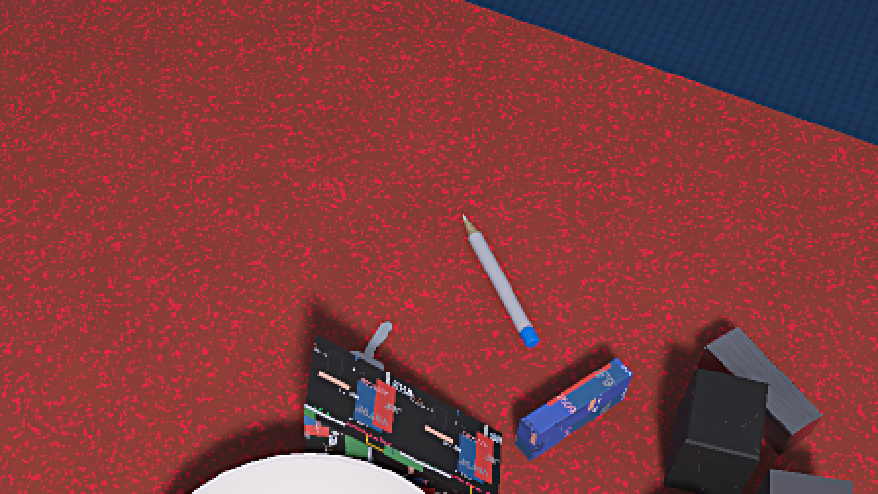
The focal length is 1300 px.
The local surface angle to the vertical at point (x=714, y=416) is 90°.
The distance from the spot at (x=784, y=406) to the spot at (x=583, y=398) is 113 millimeters.
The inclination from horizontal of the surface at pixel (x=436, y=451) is 40°.
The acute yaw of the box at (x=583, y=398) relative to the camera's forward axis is 48°.
